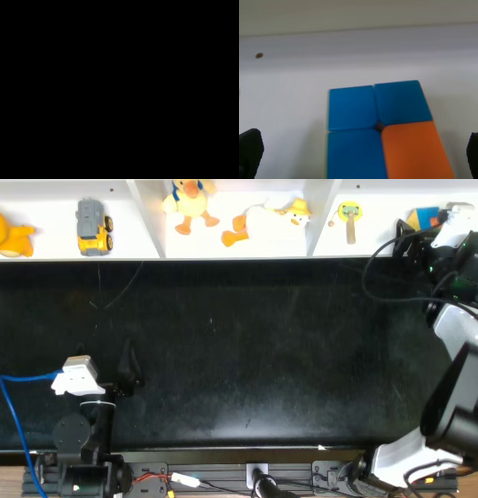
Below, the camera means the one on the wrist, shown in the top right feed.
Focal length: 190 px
left or right of the jaws: the blue-and-orange block at (382,129)

right

Depth estimate for the blue-and-orange block at (382,129), please. Answer in millimetres. Number only.

94

